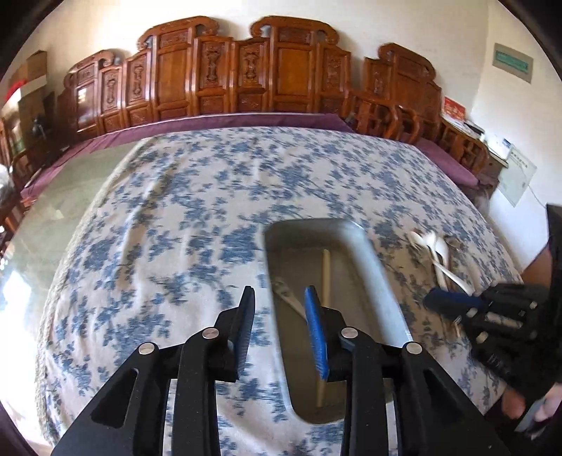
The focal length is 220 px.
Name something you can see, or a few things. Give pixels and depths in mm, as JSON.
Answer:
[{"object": "white tablecloth", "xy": [197, 218], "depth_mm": 315}, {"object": "pale wooden chopstick", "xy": [326, 274], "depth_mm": 260}, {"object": "grey tray", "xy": [372, 267], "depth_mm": 227}, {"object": "purple strip", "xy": [218, 119], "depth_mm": 970}]

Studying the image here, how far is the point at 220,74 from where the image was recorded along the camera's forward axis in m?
0.929

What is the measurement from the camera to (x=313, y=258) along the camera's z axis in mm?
278

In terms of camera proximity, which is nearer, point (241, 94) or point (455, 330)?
point (455, 330)

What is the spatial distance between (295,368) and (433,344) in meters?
0.183

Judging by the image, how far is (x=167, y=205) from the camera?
329 mm

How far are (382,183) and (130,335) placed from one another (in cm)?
52.6

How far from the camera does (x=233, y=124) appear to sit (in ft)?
3.016

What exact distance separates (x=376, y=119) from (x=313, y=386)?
1.032 meters

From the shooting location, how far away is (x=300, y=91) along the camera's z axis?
3.419 ft

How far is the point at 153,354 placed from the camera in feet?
0.206

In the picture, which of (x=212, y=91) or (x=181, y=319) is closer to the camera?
(x=181, y=319)

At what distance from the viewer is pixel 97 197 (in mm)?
335

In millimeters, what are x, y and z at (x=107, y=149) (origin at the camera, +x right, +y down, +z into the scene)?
(-588, -304, 508)

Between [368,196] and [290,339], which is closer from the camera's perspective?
[290,339]

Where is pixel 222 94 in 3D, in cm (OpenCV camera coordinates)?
(-33.2, -82.2, 100.3)

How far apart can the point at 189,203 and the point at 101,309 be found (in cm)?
22.0

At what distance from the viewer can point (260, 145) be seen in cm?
50.4
